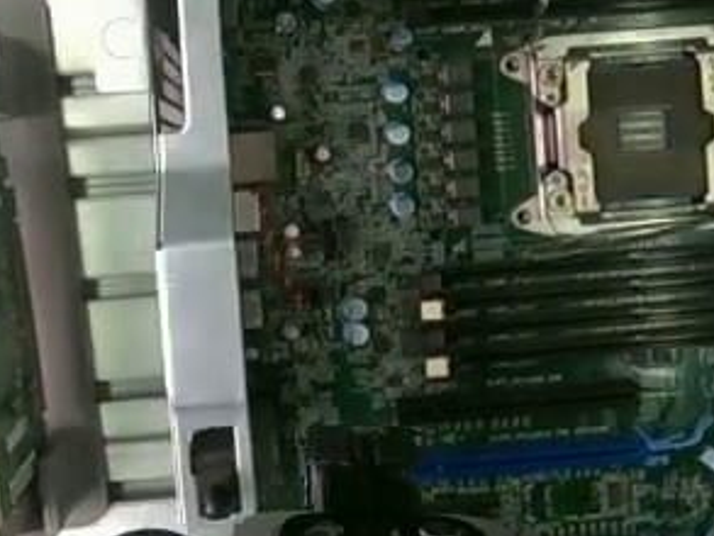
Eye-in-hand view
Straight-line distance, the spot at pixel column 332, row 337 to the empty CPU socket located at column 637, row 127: 0.137m.
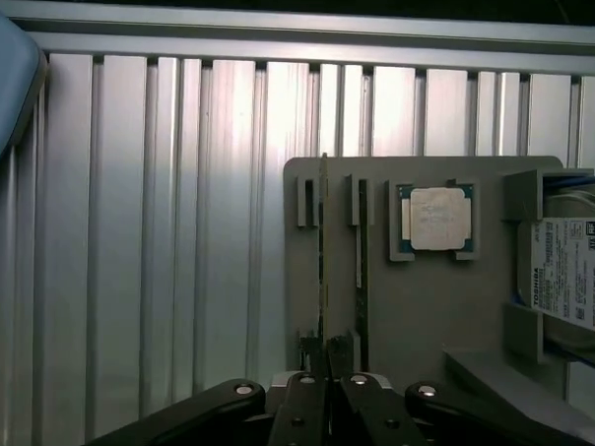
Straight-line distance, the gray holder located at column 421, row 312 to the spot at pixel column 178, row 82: 0.246m.
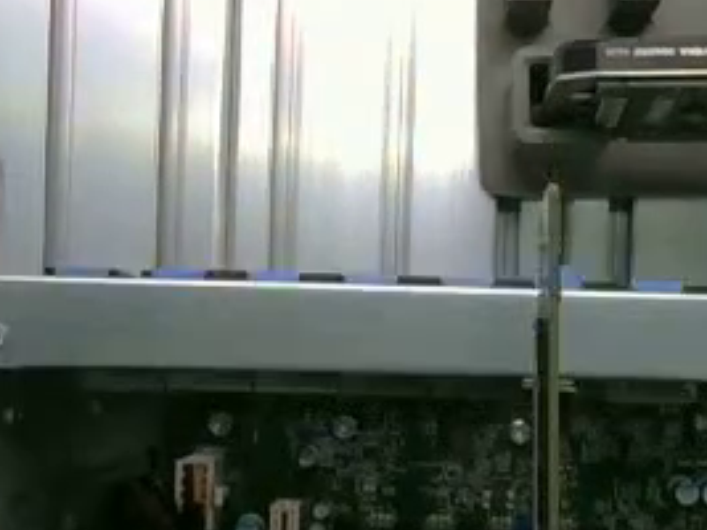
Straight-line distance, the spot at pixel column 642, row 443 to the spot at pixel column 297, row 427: 0.116m.
